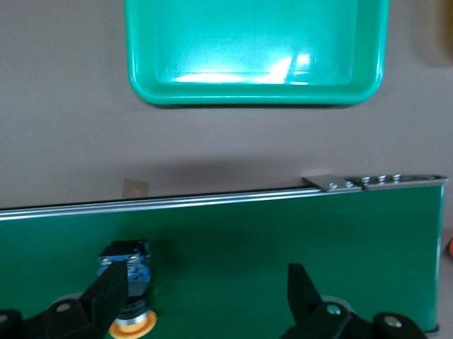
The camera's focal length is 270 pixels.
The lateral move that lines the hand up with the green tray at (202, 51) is 1.5 cm left.
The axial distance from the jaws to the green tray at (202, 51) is 14.3 cm.
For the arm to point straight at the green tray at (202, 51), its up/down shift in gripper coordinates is 17.0 cm up.
